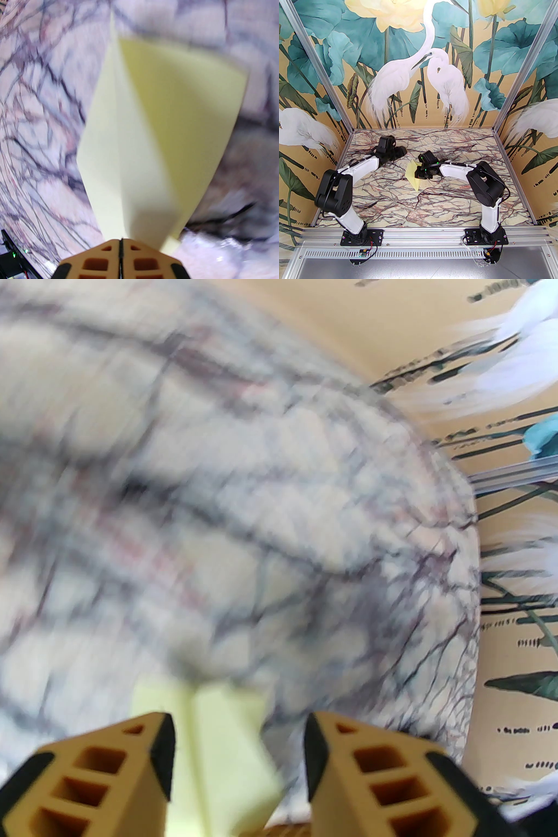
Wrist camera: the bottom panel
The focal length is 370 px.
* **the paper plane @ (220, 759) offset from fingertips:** left by 1cm, down by 14cm, forward by 7cm
